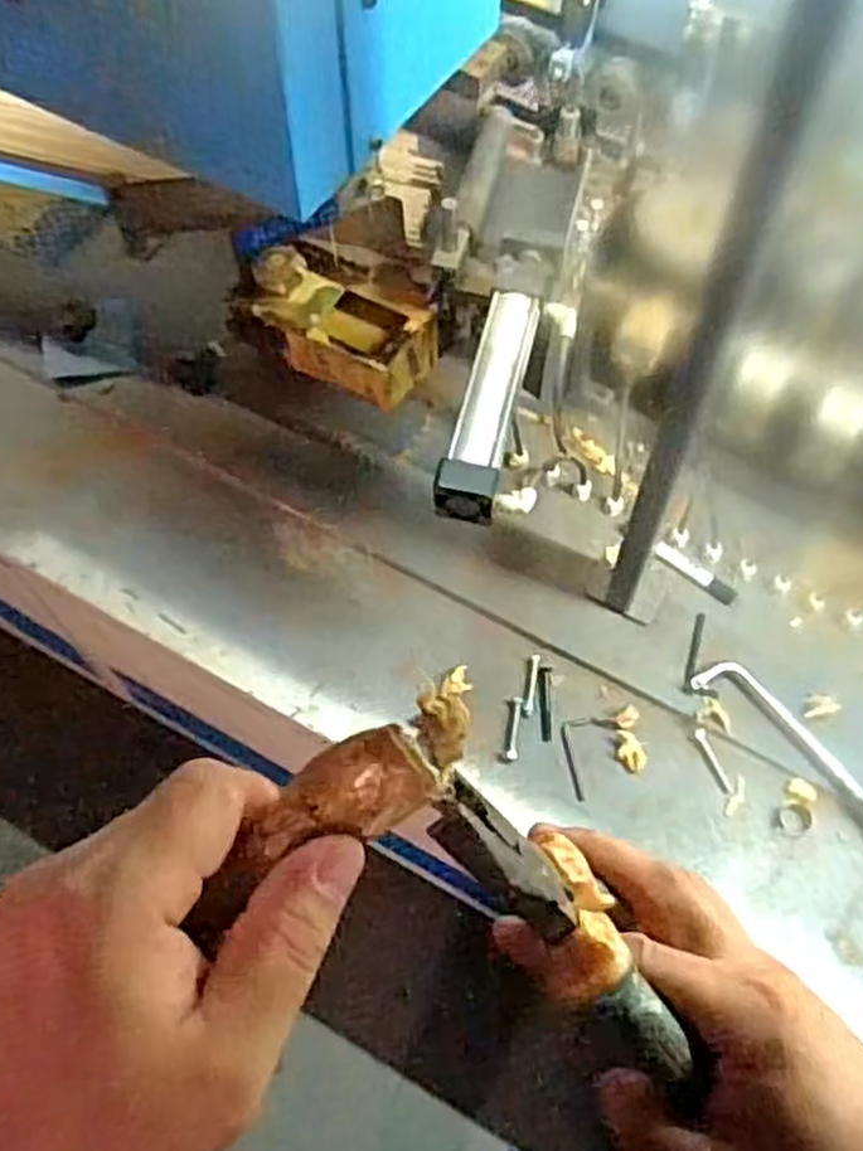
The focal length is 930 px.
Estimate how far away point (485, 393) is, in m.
0.79
